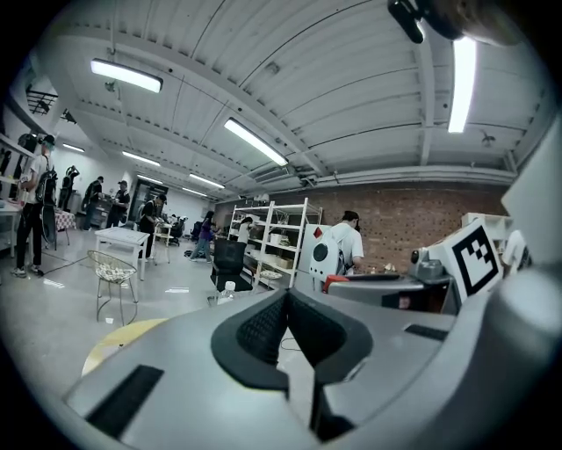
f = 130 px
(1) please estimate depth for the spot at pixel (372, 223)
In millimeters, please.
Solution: 2121 mm
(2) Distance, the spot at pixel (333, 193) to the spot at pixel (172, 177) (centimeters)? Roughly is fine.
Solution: 632 cm
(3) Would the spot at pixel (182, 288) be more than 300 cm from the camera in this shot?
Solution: no
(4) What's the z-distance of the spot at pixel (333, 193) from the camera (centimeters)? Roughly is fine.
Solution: 279 cm
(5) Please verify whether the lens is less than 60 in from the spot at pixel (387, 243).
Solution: no
